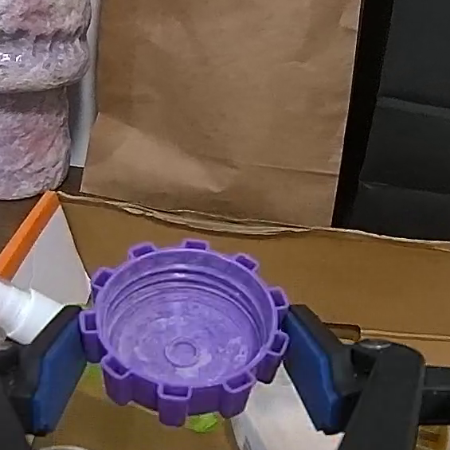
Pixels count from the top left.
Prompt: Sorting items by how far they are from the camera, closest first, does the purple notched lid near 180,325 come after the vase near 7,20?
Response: no

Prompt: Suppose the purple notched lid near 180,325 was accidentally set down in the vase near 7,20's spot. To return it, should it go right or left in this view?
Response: right

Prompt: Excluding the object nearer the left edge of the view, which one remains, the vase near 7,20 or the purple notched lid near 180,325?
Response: the purple notched lid

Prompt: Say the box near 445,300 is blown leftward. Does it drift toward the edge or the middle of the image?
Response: the middle

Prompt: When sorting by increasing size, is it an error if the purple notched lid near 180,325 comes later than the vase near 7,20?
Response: yes

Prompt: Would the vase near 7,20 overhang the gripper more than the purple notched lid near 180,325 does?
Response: yes

